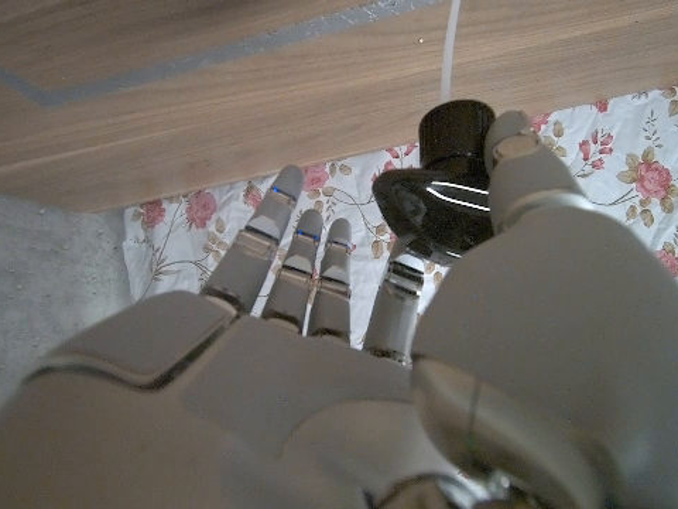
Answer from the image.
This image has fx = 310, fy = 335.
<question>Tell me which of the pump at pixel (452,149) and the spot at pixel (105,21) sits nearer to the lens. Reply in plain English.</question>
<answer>The pump at pixel (452,149) is the nearer one.</answer>
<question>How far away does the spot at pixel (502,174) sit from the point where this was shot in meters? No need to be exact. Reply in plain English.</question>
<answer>Looks like 0.09 m.</answer>
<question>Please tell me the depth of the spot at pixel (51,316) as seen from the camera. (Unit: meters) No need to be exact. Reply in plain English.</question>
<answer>Roughly 0.52 m.</answer>
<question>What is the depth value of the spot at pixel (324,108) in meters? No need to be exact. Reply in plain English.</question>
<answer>Depth: 0.39 m.</answer>
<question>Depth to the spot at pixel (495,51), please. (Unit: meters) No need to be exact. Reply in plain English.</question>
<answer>That's 0.34 m.</answer>
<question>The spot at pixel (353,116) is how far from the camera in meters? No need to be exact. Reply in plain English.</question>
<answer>The camera is 0.42 m from the spot at pixel (353,116).</answer>
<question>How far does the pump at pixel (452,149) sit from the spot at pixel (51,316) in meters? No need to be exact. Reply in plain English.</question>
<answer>I'd say 0.64 m.</answer>
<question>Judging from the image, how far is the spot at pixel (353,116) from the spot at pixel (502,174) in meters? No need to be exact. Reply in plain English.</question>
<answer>Somewhere around 0.36 m.</answer>
